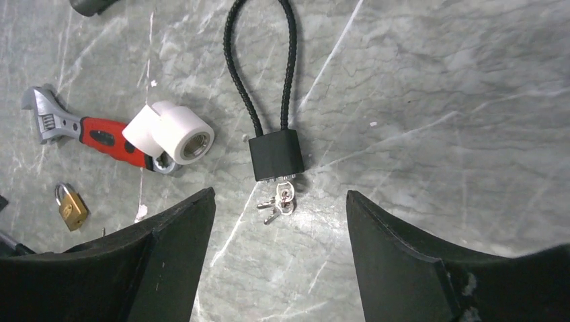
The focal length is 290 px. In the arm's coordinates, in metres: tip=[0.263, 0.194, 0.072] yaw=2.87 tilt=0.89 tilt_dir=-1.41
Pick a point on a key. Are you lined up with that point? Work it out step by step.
Key: at (283, 196)
Going straight down, the gripper lands at: (323, 179)
Offset right in the image ≈ -0.026 m
Offset up in the image ≈ -0.012 m
Image right, in the arm's axes = (cos(yaw), sin(yaw)) = (cos(2.87), sin(2.87)) = (-0.963, 0.268)
Image up, in the arm's axes = (-sin(yaw), cos(yaw)) = (-0.268, -0.963)
Move = offset right × image right + offset up × image up = -0.026 × (-0.963, 0.268) + (-0.012) × (-0.268, -0.963) = (0.028, 0.005) m
Target = tip + move = (0.263, 0.194) + (0.028, 0.005) = (0.291, 0.199) m
Length of the move = √(0.028² + 0.005²) = 0.028 m
Lined up (within 0.02 m)? 0.028 ≥ 0.02, so no
